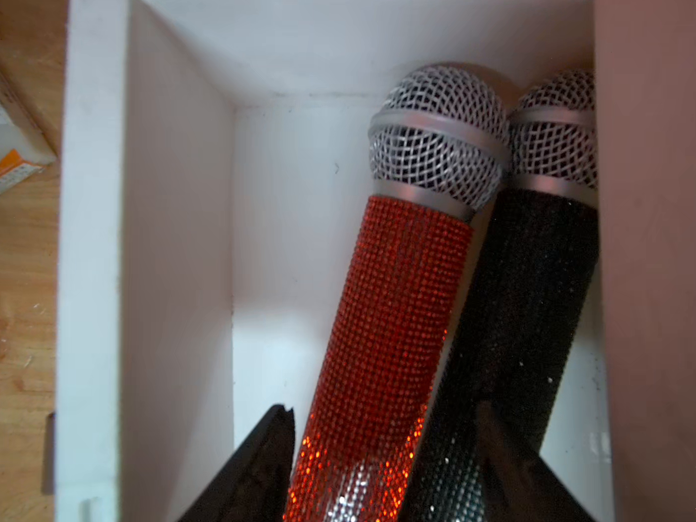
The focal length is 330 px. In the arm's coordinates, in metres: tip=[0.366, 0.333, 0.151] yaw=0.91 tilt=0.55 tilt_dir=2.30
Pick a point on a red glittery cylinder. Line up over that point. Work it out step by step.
Red glittery cylinder: at (354, 511)
Going straight down, the gripper lands at: (387, 421)
Offset right in the image ≈ -0.009 m
Offset up in the image ≈ -0.022 m
Image right, in the arm's axes = (cos(yaw), sin(yaw)) = (cos(0.91), sin(0.91)) = (0.614, 0.790)
Image up, in the arm's axes = (-sin(yaw), cos(yaw)) = (-0.790, 0.614)
Move = offset right · image right + offset up · image up = -0.009 · (0.614, 0.790) + (-0.022) · (-0.790, 0.614) = (0.012, -0.021) m
Goal = tip + move = (0.366, 0.333) + (0.012, -0.021) = (0.378, 0.312) m
Distance to move = √(0.012² + (-0.021)²) = 0.024 m
Lined up before the move (within 0.02 m)? 0.024 ≥ 0.02, so no
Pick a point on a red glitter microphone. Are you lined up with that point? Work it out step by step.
Red glitter microphone: at (440, 155)
Going straight down, the gripper lands at: (387, 421)
Offset right in the image ≈ 0.014 m
Offset up in the image ≈ 0.072 m
Image right, in the arm's axes = (cos(yaw), sin(yaw)) = (cos(0.91), sin(0.91)) = (0.614, 0.790)
Image up, in the arm's axes = (-sin(yaw), cos(yaw)) = (-0.790, 0.614)
Move = offset right · image right + offset up · image up = 0.014 · (0.614, 0.790) + 0.072 · (-0.790, 0.614) = (-0.048, 0.055) m
Goal = tip + move = (0.366, 0.333) + (-0.048, 0.055) = (0.318, 0.388) m
Distance to move = √((-0.048)² + 0.055²) = 0.073 m
Lined up (within 0.02 m)? 0.073 ≥ 0.02, so no
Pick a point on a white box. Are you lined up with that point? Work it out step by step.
White box: at (232, 74)
Going straight down, the gripper lands at: (387, 421)
Offset right in the image ≈ -0.055 m
Offset up in the image ≈ 0.105 m
Image right, in the arm's axes = (cos(yaw), sin(yaw)) = (cos(0.91), sin(0.91)) = (0.614, 0.790)
Image up, in the arm's axes = (-sin(yaw), cos(yaw)) = (-0.790, 0.614)
Move = offset right · image right + offset up · image up = -0.055 · (0.614, 0.790) + 0.105 · (-0.790, 0.614) = (-0.117, 0.021) m
Goal = tip + move = (0.366, 0.333) + (-0.117, 0.021) = (0.249, 0.354) m
Distance to move = √((-0.117)² + 0.021²) = 0.119 m
Lined up (within 0.02 m)? 0.119 ≥ 0.02, so no
